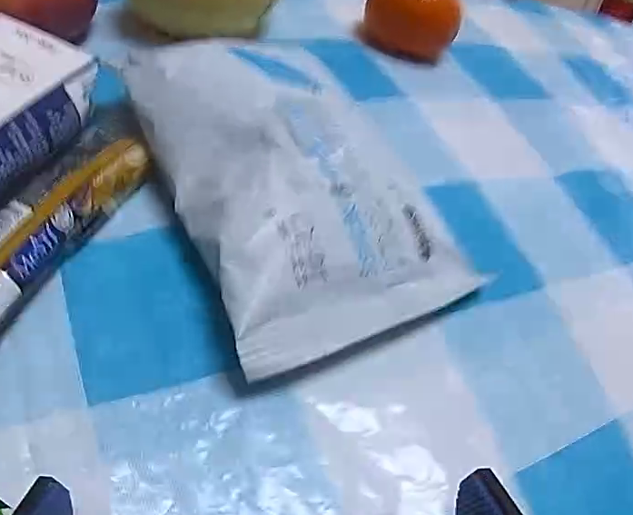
How far away from the viewer does pixel (590, 188) sit?
=> 25.1 cm.
What's the spatial distance between pixel (590, 188) and pixel (459, 233)?
=> 9.9 cm.
Tell me which of pixel (459, 233) and pixel (500, 98) is more distant from the lens.
=> Pixel (500, 98).
I need the actual distance from pixel (581, 123) to pixel (345, 83), not the on-screen one.
=> 14.6 cm.
What's the depth to pixel (345, 83)?
=> 25.1 cm.
